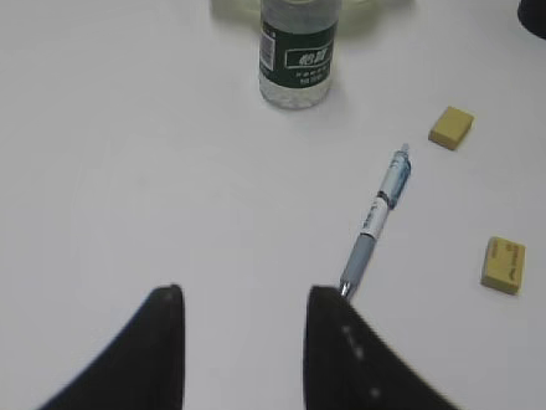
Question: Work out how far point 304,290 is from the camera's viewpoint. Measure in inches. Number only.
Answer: 15.7

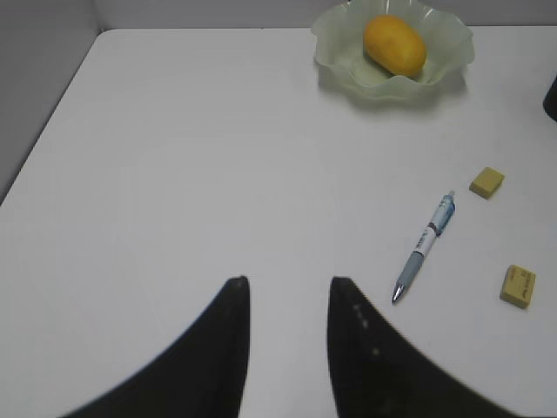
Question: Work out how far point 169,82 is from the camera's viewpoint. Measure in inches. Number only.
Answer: 23.7

